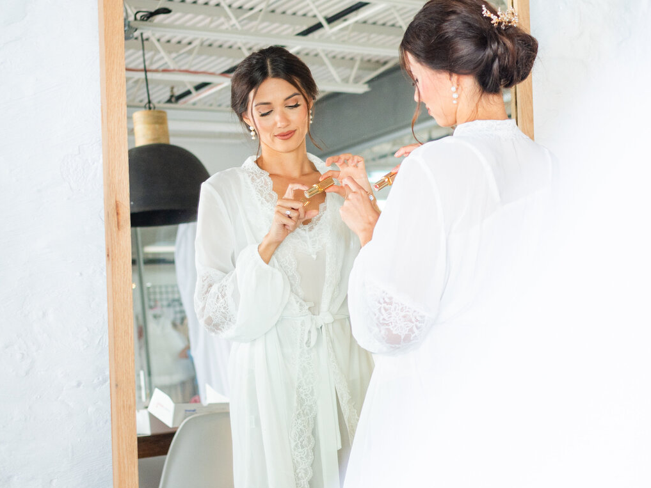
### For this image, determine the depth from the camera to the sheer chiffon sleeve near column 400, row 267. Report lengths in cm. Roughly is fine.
It's roughly 236 centimeters from the lens.

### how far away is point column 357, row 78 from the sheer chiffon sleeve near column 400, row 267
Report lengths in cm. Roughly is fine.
It comes to 58 centimeters.

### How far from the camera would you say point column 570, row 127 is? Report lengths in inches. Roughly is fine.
Close to 124 inches.

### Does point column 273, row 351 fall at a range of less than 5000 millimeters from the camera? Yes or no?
Yes.

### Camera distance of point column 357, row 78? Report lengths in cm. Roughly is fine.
It's 271 centimeters away.

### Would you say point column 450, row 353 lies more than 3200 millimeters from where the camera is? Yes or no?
No.

